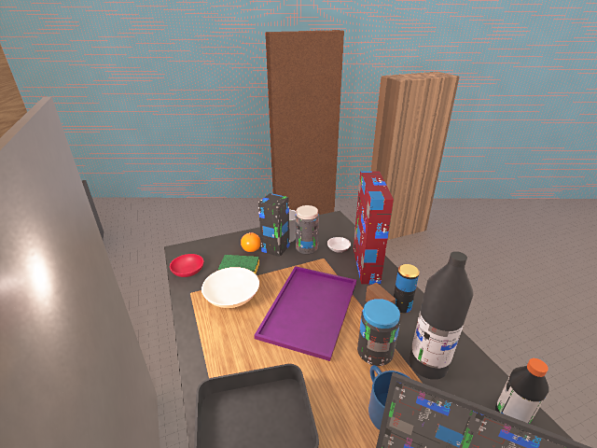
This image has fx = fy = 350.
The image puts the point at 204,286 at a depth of 40 in.
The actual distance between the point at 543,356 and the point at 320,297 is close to 57 in.
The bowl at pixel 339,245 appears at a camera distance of 49 in.
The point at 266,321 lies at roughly 37 in from the camera.
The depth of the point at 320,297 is 40 in.
